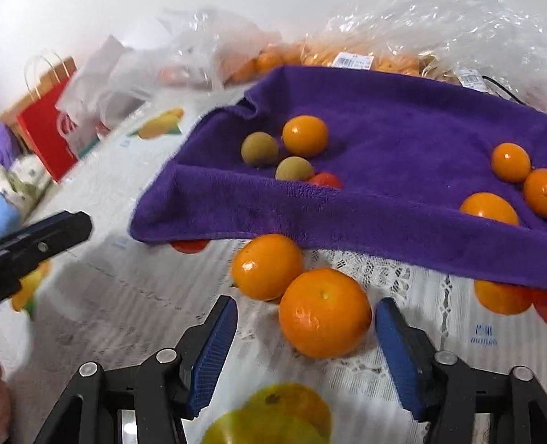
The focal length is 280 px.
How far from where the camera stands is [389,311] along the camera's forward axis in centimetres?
9.6

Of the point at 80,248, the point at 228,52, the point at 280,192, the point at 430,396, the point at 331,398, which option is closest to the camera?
the point at 430,396

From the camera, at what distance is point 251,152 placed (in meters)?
0.200

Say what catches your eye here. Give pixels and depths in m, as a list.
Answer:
- purple towel [391, 158]: 0.196 m
- loose orange [324, 312]: 0.104 m
- tablecloth [141, 285]: 0.161 m

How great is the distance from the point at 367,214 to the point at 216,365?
3.76 inches

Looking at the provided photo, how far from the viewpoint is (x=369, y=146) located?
21.0 cm

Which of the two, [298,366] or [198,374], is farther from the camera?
[298,366]

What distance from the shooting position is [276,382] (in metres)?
0.112

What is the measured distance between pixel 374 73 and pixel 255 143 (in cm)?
16.3

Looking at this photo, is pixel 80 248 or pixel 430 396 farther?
pixel 80 248

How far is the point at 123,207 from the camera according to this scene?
21.9 cm

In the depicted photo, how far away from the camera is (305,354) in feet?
0.354

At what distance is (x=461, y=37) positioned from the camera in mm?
254

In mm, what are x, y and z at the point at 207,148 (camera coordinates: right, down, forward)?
(-49, -53, 197)

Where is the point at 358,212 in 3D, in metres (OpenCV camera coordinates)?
(0.041, -0.005, 0.132)

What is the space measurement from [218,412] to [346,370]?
62mm

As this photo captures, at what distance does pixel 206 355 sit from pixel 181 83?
406 mm

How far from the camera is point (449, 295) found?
0.123 meters
